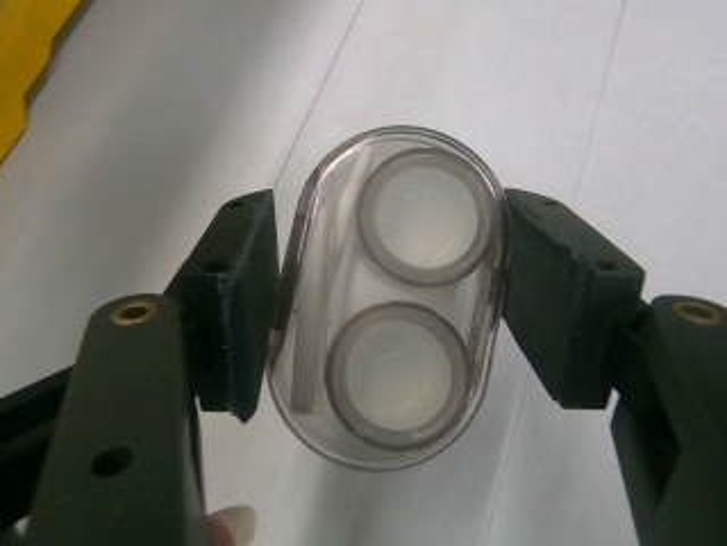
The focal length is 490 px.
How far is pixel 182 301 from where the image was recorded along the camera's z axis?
3.20 inches

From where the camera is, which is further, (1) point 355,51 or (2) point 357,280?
(1) point 355,51

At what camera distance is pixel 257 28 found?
0.19 meters

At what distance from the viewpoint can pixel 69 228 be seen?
162 mm

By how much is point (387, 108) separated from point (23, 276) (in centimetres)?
13.3

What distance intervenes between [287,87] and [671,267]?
137mm

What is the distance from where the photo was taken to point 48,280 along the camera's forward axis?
15.6 centimetres

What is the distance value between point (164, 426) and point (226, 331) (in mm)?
26

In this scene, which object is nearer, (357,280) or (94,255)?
(357,280)

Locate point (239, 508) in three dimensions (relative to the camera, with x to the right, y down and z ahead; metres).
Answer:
(-0.033, 0.062, 0.130)

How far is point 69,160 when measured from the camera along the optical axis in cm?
17.1

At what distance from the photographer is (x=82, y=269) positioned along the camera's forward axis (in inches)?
6.16

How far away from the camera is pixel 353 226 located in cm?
9.4

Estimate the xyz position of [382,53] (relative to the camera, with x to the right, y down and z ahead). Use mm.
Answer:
(7, -80, 178)

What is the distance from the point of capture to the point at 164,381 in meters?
0.06

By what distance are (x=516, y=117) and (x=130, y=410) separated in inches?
5.91

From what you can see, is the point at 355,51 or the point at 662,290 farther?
the point at 355,51
